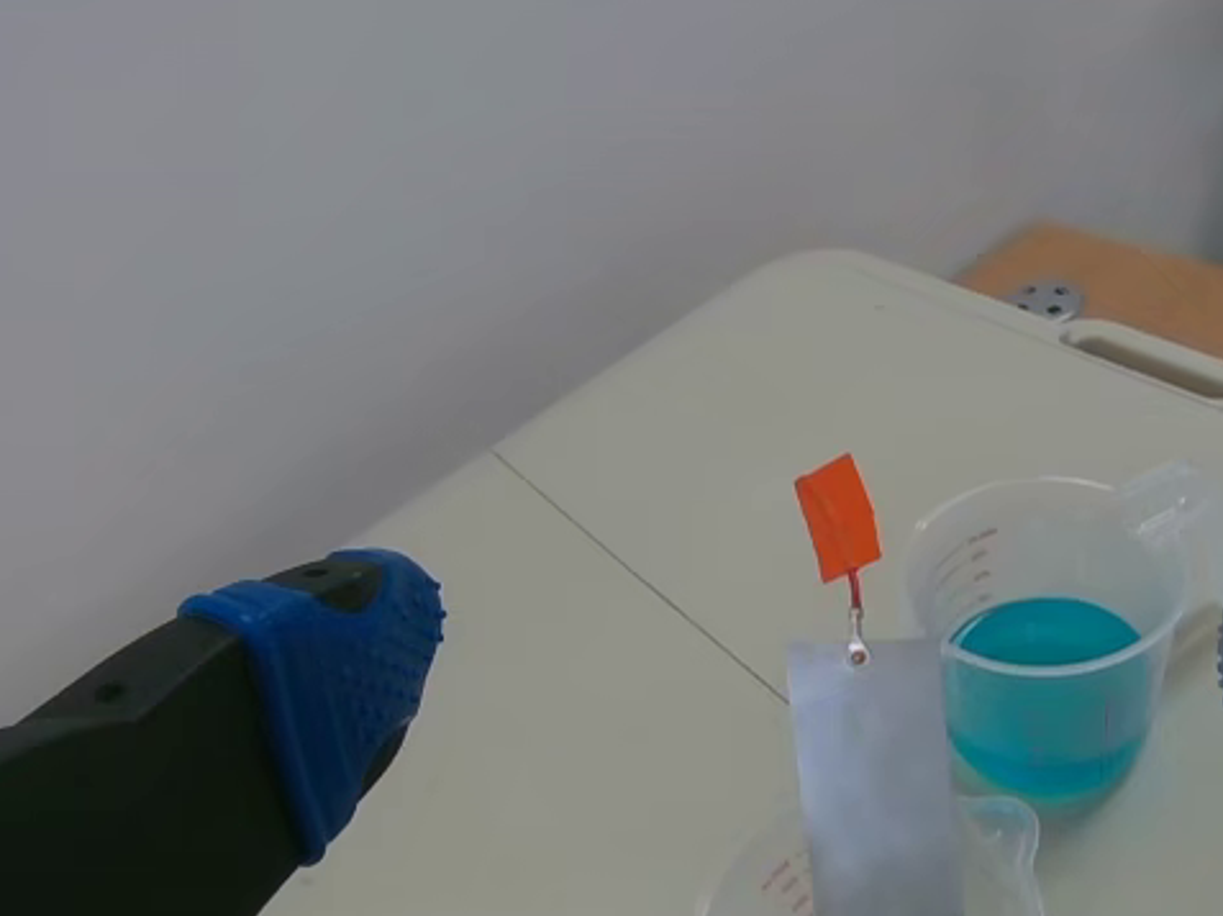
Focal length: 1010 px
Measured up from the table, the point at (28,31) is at 26.8 cm.
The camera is 33.4 cm above the table.
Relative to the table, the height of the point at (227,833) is 27.4 cm.
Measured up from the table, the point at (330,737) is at 26.9 cm.
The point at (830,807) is 9.2 cm above the table.
